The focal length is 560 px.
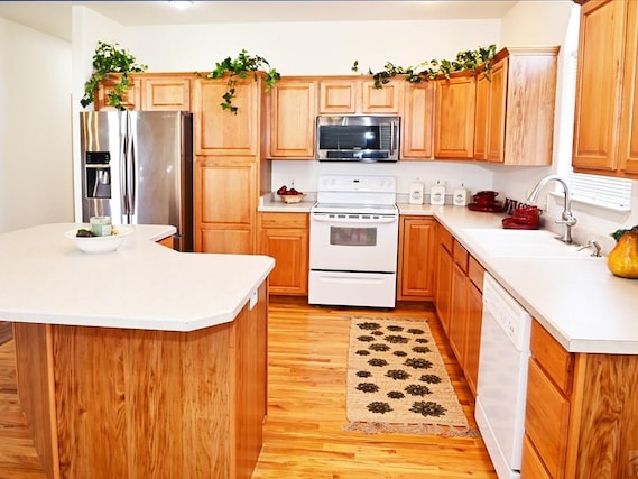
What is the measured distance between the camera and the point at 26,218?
5723 mm

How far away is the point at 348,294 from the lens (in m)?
4.81

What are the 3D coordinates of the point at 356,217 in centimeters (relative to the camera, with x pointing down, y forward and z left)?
(-19, 470, -31)

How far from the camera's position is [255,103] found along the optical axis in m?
4.80

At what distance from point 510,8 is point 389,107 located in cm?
128

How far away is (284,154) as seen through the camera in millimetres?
5142

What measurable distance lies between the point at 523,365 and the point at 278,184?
3.87 meters

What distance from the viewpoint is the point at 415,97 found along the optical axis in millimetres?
4938

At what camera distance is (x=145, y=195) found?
4.69 meters

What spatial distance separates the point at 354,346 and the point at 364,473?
156cm

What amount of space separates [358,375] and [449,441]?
0.84 m

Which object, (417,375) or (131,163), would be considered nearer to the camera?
(417,375)

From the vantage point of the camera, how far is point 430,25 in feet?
17.0

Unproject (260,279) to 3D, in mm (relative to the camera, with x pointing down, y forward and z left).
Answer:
(158, 2178, 228)

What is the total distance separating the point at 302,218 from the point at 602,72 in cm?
303

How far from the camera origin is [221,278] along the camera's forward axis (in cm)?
212

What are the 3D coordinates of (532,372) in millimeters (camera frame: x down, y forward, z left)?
(457, 1919, -730)

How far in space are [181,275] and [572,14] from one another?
279 cm

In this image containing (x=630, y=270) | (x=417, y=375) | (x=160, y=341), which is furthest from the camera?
(x=417, y=375)

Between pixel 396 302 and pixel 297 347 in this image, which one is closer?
pixel 297 347

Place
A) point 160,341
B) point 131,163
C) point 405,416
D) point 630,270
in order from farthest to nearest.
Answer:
point 131,163, point 405,416, point 630,270, point 160,341

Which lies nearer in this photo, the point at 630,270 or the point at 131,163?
the point at 630,270

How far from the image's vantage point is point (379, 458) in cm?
252
